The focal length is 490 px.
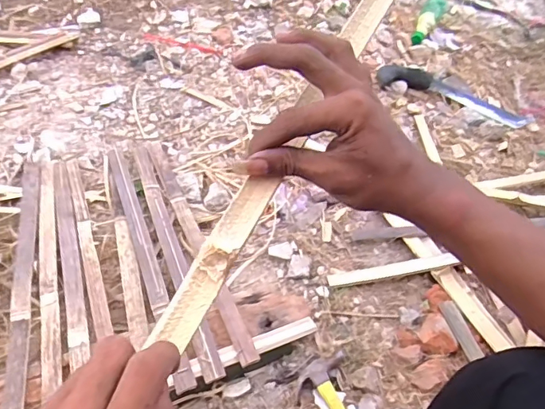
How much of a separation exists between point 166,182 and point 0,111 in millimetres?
425

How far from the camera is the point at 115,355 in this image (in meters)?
0.250

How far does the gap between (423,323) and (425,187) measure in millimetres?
574

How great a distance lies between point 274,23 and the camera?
1409mm

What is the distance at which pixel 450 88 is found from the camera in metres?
1.305

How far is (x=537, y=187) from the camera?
1.112 meters

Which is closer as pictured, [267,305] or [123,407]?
[123,407]

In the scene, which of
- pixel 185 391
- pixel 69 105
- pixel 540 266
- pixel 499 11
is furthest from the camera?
pixel 499 11

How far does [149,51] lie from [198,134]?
0.321 metres

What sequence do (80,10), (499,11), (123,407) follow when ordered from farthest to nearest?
(499,11) → (80,10) → (123,407)

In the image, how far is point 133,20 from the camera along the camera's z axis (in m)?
1.341

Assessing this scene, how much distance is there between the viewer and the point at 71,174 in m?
0.948

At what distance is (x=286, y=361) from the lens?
0.767 meters

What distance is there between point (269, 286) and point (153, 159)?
35.5 cm

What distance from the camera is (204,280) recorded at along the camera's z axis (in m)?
0.304

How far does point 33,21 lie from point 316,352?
1118 millimetres

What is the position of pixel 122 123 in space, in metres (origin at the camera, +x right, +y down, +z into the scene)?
(-0.329, -0.178, 1.084)

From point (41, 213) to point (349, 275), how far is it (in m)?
0.552

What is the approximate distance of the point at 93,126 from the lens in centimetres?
106.6

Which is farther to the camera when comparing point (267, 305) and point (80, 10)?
point (80, 10)

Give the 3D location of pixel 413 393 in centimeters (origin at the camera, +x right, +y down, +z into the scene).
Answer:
(21.1, 28.4, 74.0)

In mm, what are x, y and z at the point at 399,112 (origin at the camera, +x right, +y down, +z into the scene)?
(316, -229, 1230)

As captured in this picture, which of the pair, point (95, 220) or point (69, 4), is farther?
point (69, 4)
